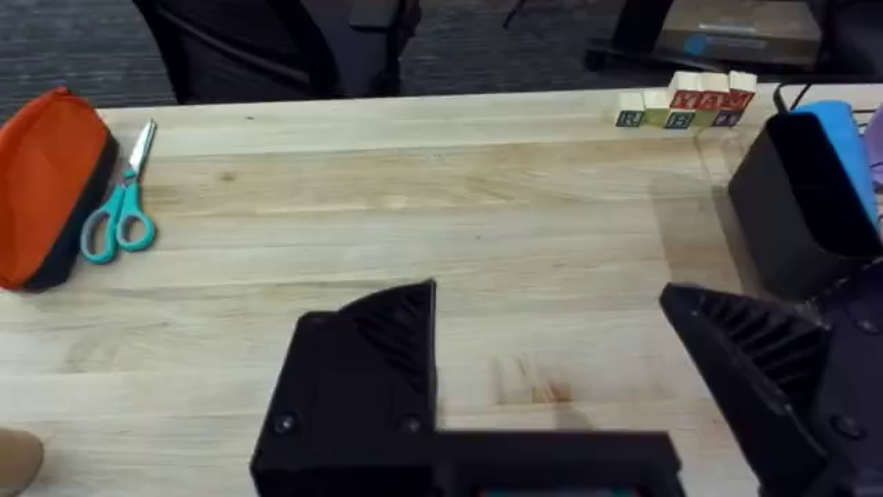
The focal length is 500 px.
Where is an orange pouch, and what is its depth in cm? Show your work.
Location: (60, 149)
Opposite edges: (59, 89), (59, 283)
Apparent size = 283 - 89 = 194 px
Physical size ≈ 22.6 cm
Depth = focal length × physical size / apparent size = 500 × 22.6 / 194 = 58.2 cm
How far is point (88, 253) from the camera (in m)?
0.56
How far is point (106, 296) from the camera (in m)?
0.55
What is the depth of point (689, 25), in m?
1.80
